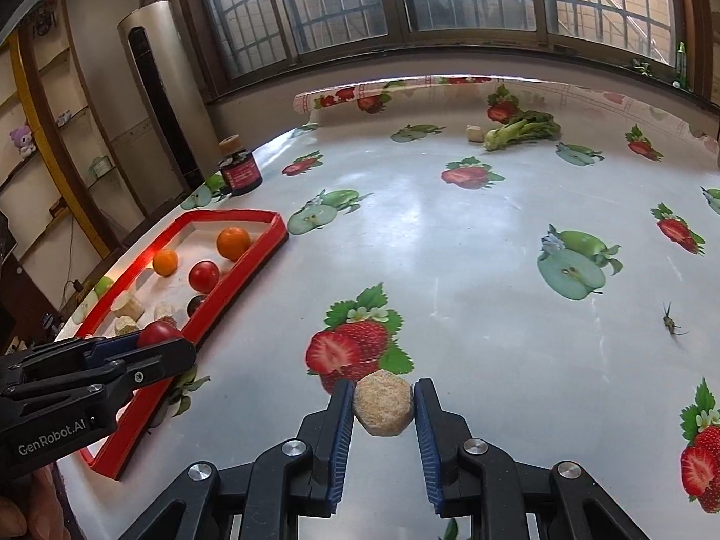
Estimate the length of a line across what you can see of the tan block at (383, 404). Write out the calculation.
Physical size ≈ 2.6 cm
Endpoints: (383, 369), (383, 437)
Size in pixels = 437 − 369 = 68 px
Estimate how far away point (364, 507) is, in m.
0.141
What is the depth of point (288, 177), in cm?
43.7
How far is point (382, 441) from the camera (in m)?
0.165
